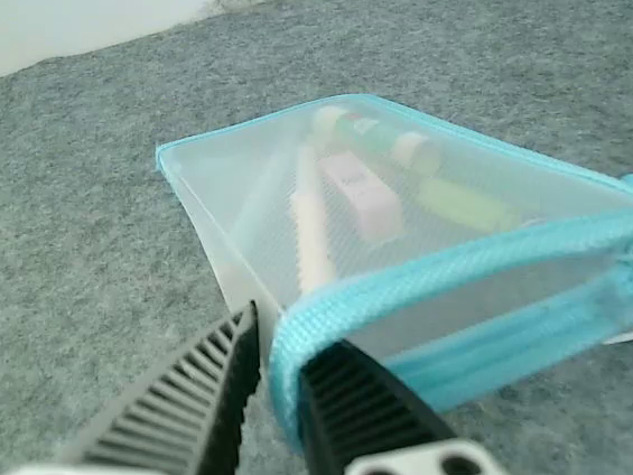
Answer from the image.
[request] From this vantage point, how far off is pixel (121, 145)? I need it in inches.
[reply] Roughly 12.5 inches.
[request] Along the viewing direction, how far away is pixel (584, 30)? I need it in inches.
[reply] Roughly 12.9 inches.
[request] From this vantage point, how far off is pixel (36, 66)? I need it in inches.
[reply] Roughly 15.7 inches.
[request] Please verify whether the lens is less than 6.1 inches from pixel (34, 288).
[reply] Nope.
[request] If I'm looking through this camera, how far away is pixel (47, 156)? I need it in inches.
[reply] Roughly 12.6 inches.
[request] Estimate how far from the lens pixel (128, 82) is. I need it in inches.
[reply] Roughly 14.4 inches.
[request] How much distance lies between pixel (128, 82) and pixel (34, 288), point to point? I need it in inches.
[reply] Roughly 7.1 inches.
